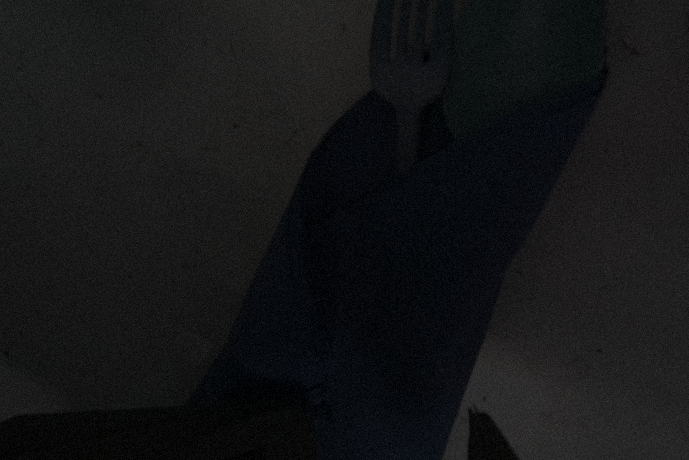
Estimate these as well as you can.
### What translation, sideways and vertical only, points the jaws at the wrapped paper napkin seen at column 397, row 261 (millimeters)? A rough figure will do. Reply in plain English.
The end effector points straight at the wrapped paper napkin seen at column 397, row 261 after shifting 5 mm to the right and 16 mm up.

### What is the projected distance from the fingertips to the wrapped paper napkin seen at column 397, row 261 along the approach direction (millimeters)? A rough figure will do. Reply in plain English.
Only counting the approach direction, the wrapped paper napkin seen at column 397, row 261 is forward of the fingertip plane by 44 mm.

